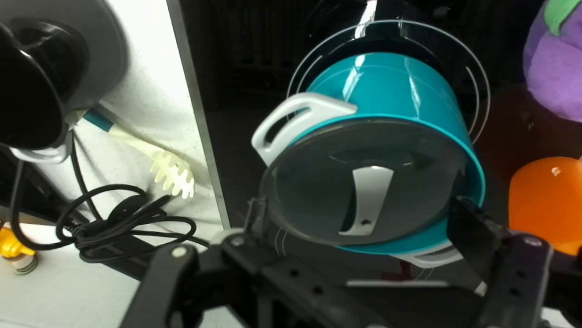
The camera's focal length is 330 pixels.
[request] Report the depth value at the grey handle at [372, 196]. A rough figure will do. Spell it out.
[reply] seven inches
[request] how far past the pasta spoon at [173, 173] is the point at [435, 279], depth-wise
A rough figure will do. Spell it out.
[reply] two inches
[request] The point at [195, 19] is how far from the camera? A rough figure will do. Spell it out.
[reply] nine inches
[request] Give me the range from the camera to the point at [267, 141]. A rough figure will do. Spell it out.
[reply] seven inches
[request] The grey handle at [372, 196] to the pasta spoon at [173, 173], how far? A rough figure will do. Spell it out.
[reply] nine inches
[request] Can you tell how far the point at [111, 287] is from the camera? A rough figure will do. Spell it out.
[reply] twenty-two inches
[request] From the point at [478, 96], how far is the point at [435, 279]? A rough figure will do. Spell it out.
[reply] nine inches
